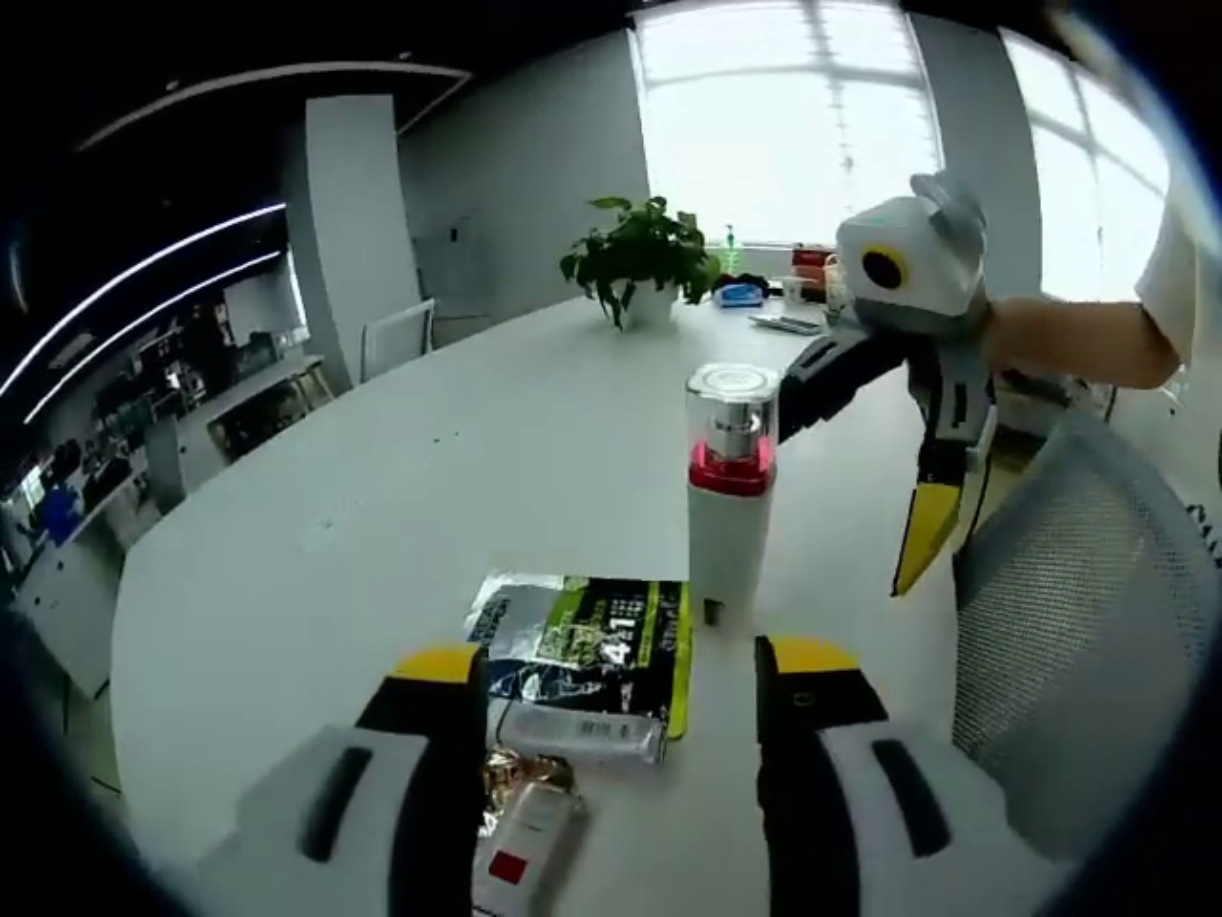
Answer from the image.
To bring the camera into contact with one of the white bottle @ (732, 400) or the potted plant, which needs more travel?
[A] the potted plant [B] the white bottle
A
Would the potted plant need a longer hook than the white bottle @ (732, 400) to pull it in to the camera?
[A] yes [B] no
A
